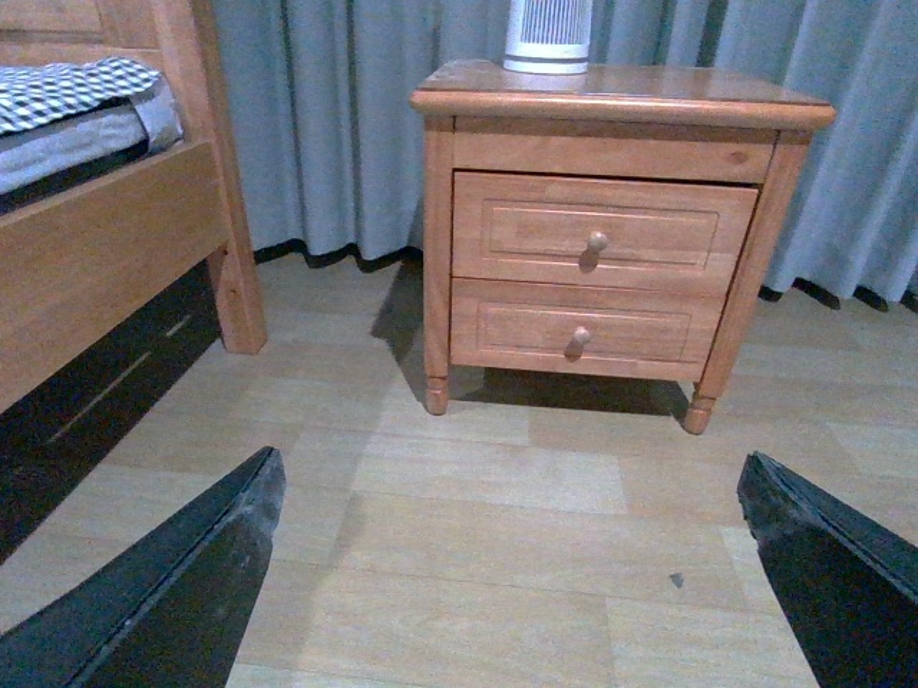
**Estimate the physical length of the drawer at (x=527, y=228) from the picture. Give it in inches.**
Approximately 14.2 inches.

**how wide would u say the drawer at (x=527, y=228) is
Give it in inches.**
5.3 inches, roughly.

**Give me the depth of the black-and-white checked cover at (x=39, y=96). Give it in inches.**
Roughly 23.6 inches from the viewpoint.

